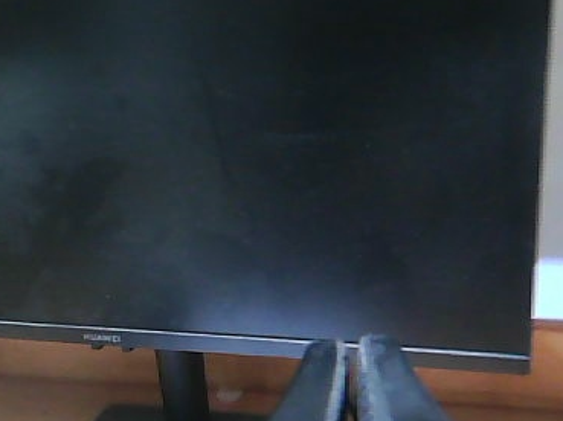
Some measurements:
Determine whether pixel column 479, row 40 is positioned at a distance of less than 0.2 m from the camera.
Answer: no
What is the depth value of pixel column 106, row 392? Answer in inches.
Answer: I'd estimate 29.0 in.
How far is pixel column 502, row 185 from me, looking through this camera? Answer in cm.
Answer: I'd say 40.2 cm.
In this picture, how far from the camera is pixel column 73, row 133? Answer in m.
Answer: Depth: 0.467 m.
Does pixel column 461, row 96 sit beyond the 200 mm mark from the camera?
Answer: yes
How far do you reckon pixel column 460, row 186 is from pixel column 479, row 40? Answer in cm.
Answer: About 8.0 cm apart.
